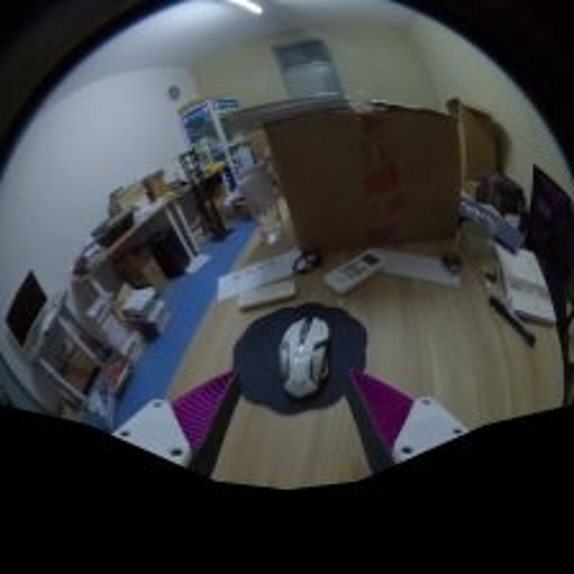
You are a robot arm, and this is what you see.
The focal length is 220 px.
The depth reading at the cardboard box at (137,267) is 168.9 cm.
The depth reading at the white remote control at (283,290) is 44.2 cm.
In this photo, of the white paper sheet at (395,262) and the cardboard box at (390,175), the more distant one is the white paper sheet.
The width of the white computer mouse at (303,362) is 5.9 cm.
